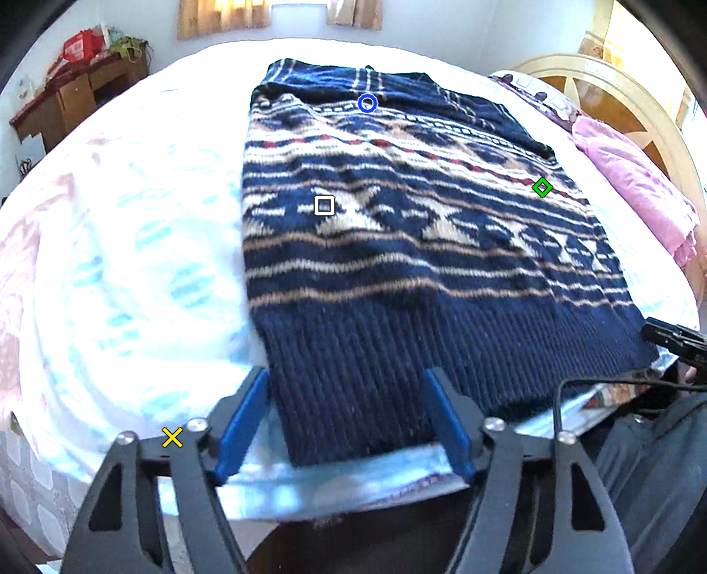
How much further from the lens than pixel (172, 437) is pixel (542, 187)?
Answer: 0.174 meters
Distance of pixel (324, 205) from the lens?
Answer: 0.162 meters
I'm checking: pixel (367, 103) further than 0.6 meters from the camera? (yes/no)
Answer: no
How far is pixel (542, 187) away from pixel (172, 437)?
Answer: 0.377 meters
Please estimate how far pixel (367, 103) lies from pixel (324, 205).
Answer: 0.209 meters
